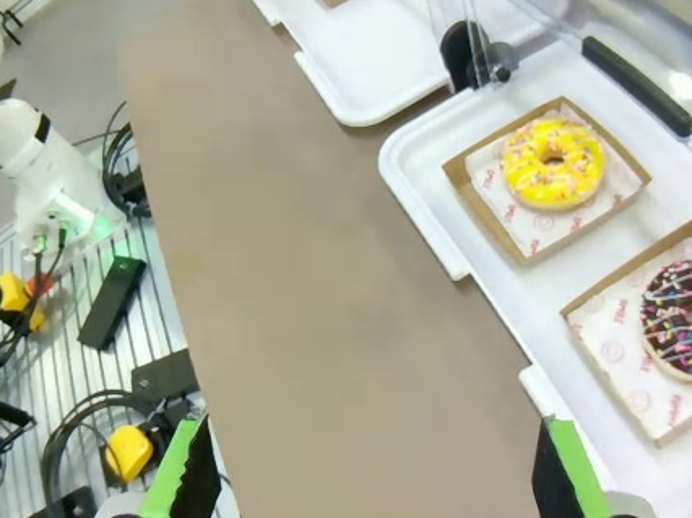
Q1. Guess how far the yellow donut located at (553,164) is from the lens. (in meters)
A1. 0.500

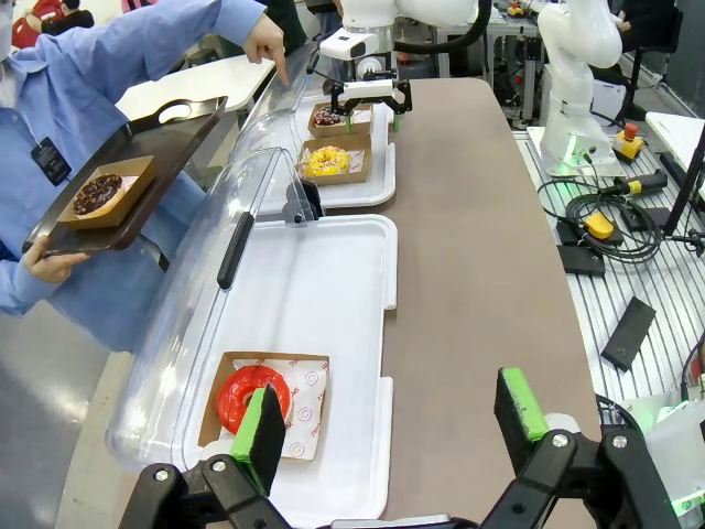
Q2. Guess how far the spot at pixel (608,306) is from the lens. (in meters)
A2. 0.698

